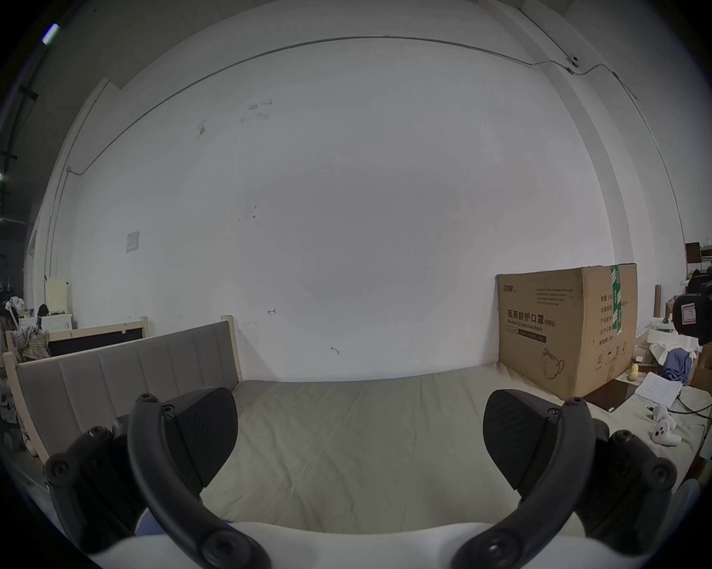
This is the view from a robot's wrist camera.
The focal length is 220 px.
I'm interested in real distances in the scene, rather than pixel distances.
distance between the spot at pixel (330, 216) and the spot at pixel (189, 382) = 105.5 cm.
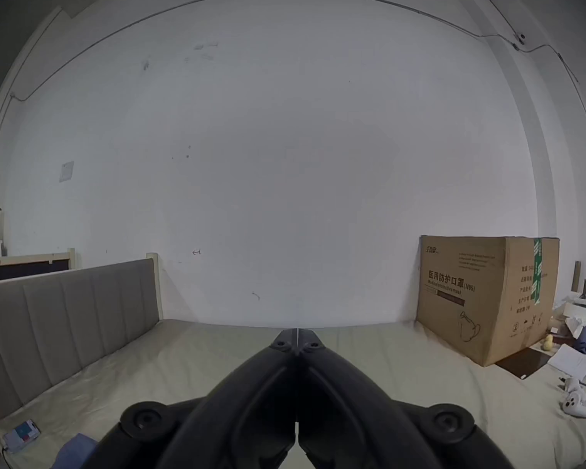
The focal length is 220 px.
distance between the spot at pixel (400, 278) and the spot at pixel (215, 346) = 102.5 cm.
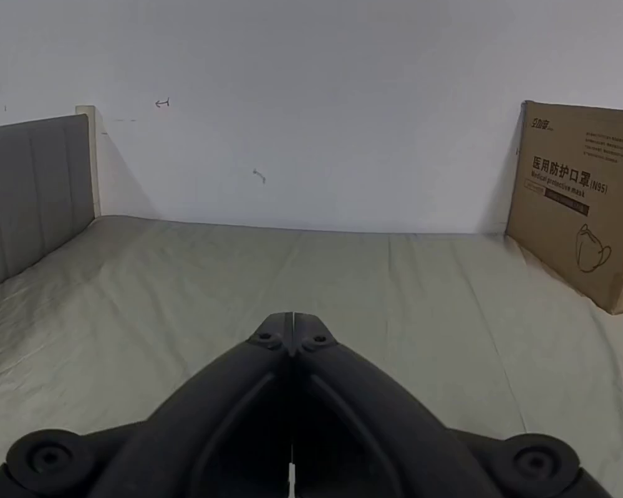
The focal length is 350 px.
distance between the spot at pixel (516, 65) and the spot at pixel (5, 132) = 157.0 cm.
